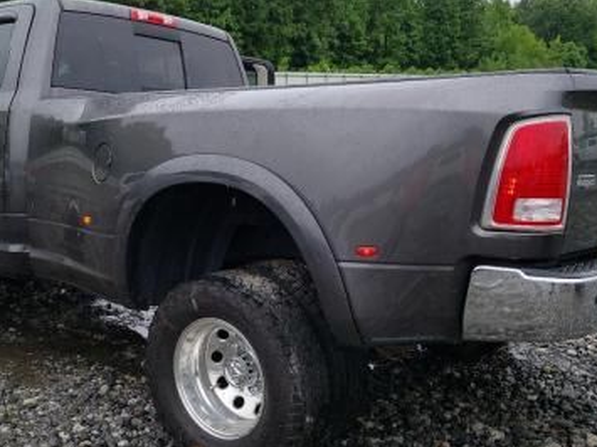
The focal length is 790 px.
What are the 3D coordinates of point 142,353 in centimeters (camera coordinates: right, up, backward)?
(-89, -74, -440)

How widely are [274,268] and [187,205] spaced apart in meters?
0.53

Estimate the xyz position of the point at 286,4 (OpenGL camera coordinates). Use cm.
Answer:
(-101, 1781, -6377)

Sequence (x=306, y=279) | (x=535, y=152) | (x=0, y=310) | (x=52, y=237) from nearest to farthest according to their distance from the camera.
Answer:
(x=535, y=152) → (x=306, y=279) → (x=52, y=237) → (x=0, y=310)

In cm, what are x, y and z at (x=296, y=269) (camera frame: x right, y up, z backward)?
(-1, -17, -299)

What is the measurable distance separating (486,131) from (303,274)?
89cm

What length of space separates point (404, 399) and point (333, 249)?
1.43 m

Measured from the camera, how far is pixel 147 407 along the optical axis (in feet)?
11.8

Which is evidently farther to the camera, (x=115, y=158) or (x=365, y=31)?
(x=365, y=31)

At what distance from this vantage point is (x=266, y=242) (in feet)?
11.0

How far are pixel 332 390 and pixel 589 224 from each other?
3.41ft

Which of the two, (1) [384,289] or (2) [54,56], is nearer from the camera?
(1) [384,289]

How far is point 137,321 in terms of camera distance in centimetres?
502

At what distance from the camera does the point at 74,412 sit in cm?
350

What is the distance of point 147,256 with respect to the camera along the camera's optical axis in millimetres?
3338

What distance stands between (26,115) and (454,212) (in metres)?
2.20

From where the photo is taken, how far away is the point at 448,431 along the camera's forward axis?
3509 mm

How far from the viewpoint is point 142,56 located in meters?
4.30

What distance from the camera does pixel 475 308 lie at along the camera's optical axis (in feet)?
8.32

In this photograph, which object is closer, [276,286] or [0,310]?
[276,286]

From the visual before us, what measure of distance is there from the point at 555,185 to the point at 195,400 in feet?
5.13

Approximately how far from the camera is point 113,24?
4.18 metres

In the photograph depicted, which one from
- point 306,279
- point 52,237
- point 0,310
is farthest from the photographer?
point 0,310
